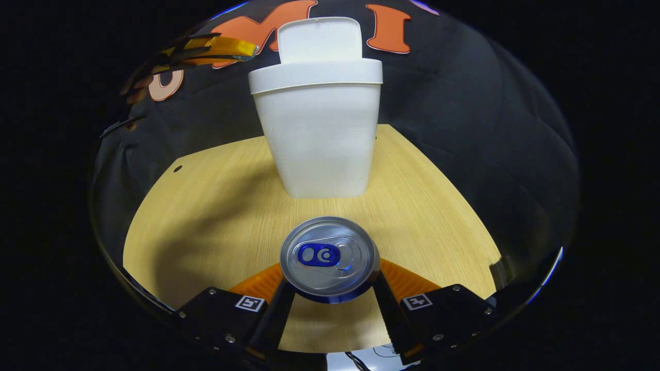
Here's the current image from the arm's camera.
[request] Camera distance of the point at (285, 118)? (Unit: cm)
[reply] That's 20.2 cm.
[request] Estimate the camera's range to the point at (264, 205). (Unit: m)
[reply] 0.318 m from the camera.
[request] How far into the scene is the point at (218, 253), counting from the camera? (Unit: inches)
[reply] It's about 9.0 in away.
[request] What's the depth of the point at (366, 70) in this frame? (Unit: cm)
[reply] It's about 14.6 cm away.
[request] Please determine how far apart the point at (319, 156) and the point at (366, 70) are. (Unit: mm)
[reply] Close to 164 mm.
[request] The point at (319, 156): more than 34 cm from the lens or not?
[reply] No.
